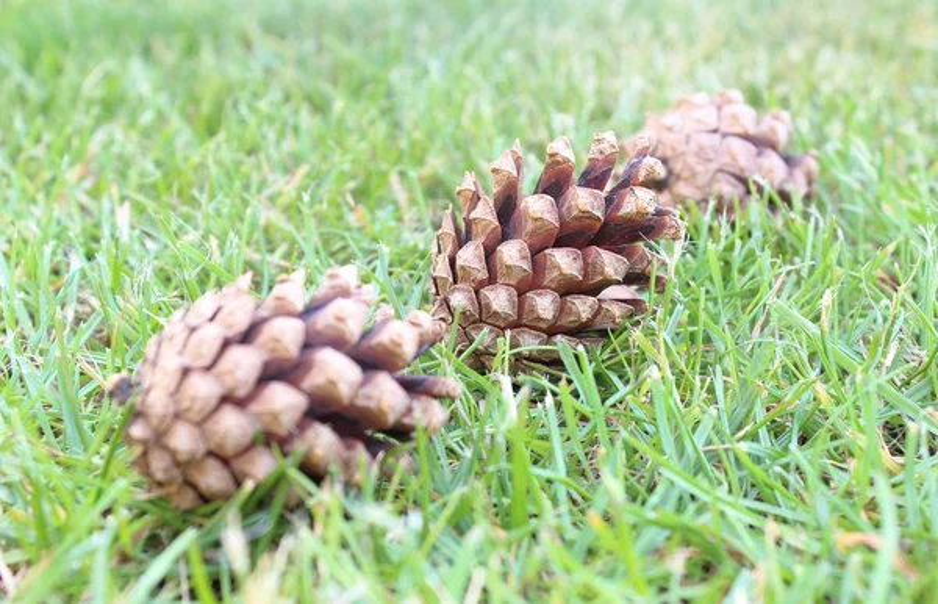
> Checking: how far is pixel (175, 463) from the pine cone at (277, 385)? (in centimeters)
2.4 centimeters
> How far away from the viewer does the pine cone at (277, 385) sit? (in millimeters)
269 millimeters
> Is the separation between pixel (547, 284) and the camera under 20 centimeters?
no
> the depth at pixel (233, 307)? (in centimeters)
27.8 centimeters
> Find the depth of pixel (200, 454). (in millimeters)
267 millimeters
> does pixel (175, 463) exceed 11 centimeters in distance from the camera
yes
